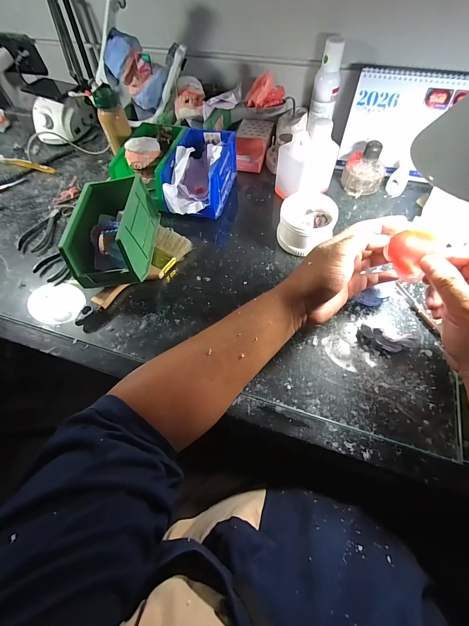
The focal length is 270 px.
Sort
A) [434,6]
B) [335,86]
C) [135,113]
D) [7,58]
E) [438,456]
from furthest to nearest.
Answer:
1. [7,58]
2. [135,113]
3. [335,86]
4. [434,6]
5. [438,456]

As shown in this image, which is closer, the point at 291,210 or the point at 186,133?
the point at 291,210

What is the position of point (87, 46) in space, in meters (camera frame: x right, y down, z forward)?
(-0.327, -0.591, 0.609)

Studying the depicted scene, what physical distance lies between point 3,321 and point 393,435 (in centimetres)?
59.1

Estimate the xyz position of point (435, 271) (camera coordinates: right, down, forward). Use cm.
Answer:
(21.6, -4.4, 29.4)

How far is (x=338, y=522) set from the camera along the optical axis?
29.9cm

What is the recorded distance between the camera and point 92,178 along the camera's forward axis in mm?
628

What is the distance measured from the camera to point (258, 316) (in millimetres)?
319

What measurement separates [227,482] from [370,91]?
0.708 metres

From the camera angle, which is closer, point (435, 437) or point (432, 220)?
point (435, 437)

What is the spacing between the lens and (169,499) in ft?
0.880

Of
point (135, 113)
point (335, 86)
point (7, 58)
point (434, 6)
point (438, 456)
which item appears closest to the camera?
point (438, 456)

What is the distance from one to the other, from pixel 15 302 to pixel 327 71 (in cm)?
68.4

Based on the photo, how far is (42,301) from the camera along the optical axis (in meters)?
0.812

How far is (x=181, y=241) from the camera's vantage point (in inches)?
19.08

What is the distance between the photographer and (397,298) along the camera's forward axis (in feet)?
1.414

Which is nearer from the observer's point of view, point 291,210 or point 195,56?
point 291,210

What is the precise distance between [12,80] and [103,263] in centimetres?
69.3

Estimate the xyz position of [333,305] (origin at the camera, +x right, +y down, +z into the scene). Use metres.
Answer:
(0.128, -0.010, 0.355)

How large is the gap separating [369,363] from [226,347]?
8.39 inches

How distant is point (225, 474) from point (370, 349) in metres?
0.284

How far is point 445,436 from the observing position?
33.5 cm

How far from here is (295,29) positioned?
0.506 meters
